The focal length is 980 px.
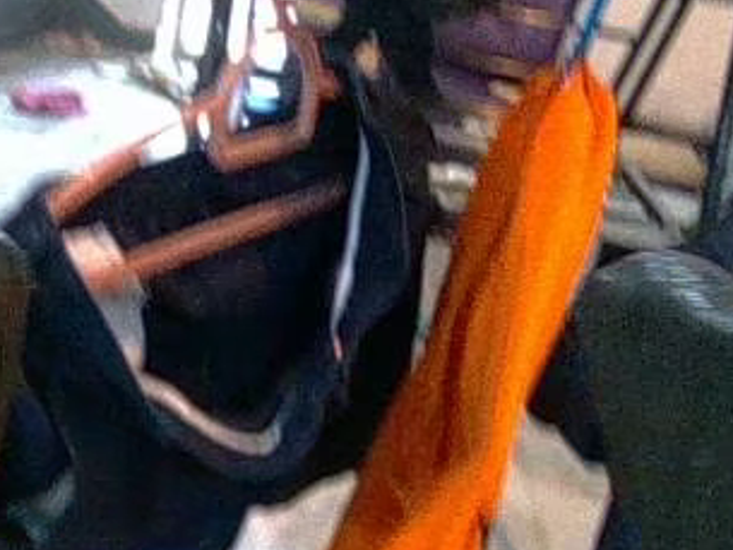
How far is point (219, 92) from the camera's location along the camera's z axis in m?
0.460

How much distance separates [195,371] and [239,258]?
6.3cm

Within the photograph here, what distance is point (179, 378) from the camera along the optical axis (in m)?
0.496

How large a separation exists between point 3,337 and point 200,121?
0.386 m

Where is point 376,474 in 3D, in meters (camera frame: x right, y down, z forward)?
(0.003, 0.104, 0.520)

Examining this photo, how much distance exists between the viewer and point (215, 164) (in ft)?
1.555

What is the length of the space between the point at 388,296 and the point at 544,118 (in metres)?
0.114

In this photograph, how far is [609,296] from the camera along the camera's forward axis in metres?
0.104

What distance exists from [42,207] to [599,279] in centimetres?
32.6

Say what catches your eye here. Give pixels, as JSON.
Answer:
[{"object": "pink hanger", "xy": [222, 114]}]

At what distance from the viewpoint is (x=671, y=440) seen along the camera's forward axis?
0.091 m

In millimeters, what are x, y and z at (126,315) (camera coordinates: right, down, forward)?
(-114, 20, 453)

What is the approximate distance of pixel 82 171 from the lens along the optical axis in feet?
1.365

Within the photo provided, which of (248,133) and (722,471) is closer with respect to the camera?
(722,471)

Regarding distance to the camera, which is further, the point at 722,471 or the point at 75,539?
the point at 75,539

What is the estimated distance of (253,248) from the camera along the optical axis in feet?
1.645

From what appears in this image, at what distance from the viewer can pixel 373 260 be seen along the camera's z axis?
500mm
